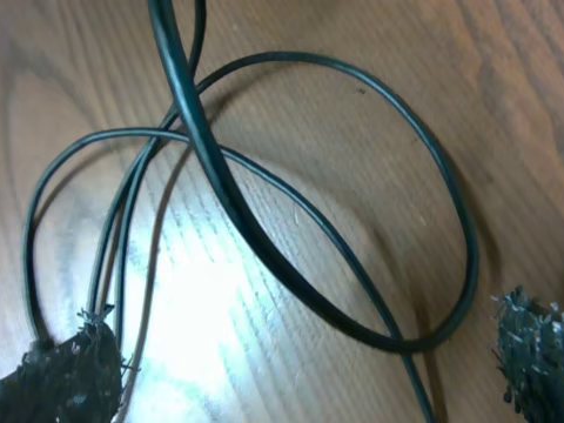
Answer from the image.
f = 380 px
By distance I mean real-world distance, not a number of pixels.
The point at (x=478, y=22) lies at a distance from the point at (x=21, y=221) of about 0.280 m.
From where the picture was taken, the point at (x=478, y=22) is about 0.180 m away.
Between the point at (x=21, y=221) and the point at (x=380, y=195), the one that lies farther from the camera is the point at (x=21, y=221).
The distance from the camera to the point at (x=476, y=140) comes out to 0.175 m.
